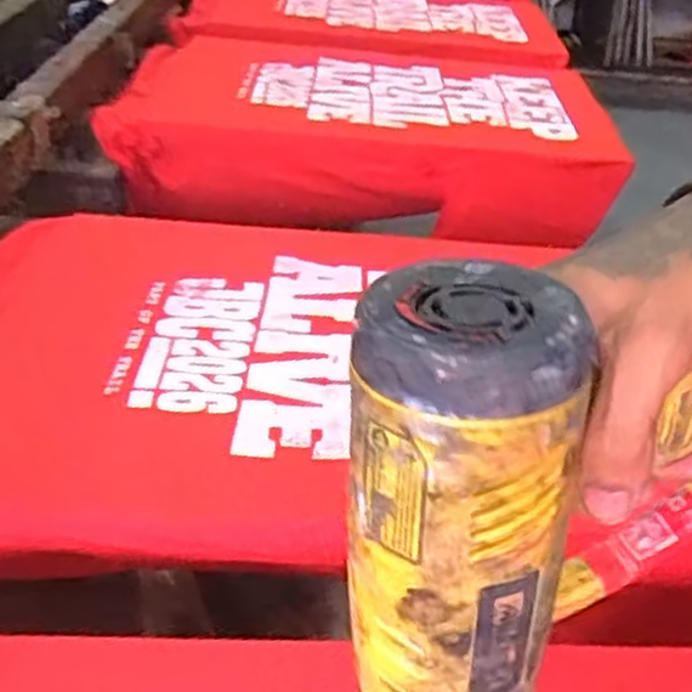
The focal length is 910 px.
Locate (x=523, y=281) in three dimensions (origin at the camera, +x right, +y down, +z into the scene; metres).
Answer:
(0.056, -0.020, 0.279)

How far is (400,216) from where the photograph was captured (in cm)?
114.3

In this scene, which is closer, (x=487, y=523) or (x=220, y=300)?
(x=487, y=523)

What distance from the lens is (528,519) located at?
0.860ft

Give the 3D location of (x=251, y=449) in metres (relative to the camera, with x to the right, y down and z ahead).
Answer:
(-0.059, 0.067, 0.600)

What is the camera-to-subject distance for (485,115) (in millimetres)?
1182

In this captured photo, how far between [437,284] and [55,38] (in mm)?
1145

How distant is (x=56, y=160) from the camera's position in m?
1.042

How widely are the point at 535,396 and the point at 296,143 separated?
35.34 inches

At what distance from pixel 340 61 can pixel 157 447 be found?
2.868 ft

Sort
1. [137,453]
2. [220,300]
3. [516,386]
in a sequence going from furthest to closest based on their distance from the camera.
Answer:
1. [220,300]
2. [137,453]
3. [516,386]

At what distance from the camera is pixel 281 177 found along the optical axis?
111.1cm

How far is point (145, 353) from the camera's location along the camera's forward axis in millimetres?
685

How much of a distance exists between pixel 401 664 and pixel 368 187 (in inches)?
34.73

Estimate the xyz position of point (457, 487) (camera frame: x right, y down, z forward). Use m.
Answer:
(0.032, 0.040, 0.252)

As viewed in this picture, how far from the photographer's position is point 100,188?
1.070m

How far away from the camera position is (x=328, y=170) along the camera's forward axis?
43.78 inches

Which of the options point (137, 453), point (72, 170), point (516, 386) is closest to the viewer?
point (516, 386)

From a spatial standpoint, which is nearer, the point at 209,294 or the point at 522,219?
the point at 209,294

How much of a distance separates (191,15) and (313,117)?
1.649 ft

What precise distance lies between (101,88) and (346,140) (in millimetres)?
305

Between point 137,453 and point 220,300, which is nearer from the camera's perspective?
point 137,453

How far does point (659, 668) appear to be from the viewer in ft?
1.499
